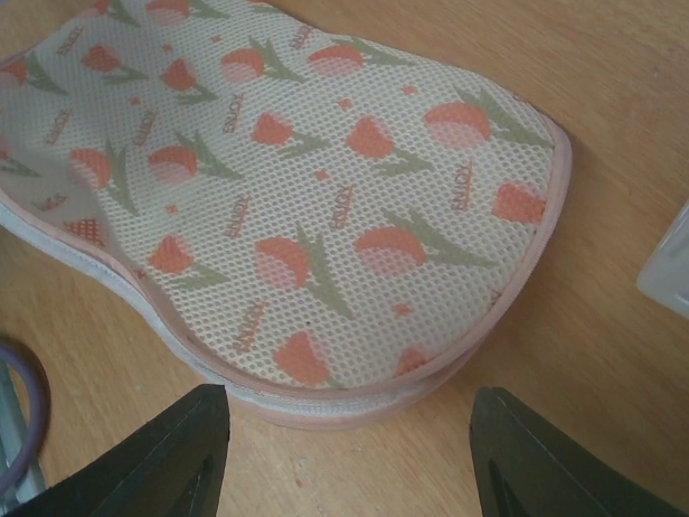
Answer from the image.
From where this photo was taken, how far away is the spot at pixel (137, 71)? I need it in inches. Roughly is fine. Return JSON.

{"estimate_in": 10}

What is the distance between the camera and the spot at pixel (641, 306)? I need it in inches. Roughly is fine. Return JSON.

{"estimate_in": 7}

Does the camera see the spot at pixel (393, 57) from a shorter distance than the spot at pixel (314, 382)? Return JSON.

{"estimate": false}

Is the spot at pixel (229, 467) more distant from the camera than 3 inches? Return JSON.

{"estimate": true}

